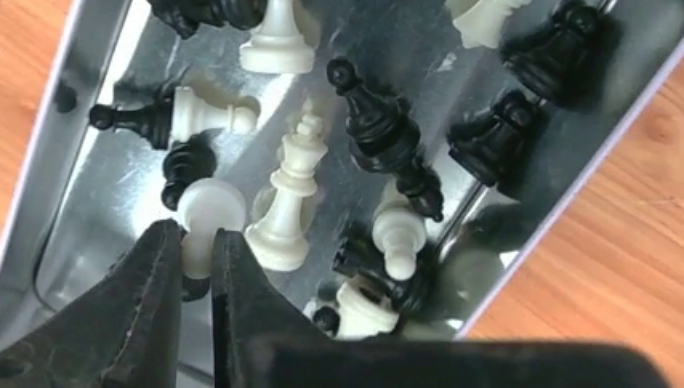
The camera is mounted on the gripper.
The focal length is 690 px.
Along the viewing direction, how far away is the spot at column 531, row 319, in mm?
234
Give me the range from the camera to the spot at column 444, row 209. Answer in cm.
21.4
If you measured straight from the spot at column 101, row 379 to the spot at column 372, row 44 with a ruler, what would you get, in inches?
5.6
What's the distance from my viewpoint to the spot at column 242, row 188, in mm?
214
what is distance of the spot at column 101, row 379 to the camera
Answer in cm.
6.8
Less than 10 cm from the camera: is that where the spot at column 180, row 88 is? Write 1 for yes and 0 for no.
0
